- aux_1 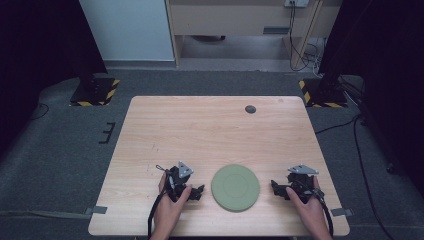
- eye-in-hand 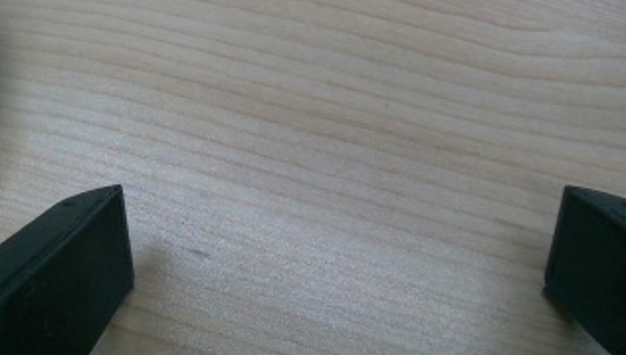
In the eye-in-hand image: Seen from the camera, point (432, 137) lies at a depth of 4.3 inches.
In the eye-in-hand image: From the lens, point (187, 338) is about 3.5 inches away.
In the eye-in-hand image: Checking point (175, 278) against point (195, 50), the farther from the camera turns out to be point (195, 50).
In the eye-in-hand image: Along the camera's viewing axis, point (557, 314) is 3.6 inches out.
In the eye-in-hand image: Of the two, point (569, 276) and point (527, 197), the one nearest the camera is point (569, 276).
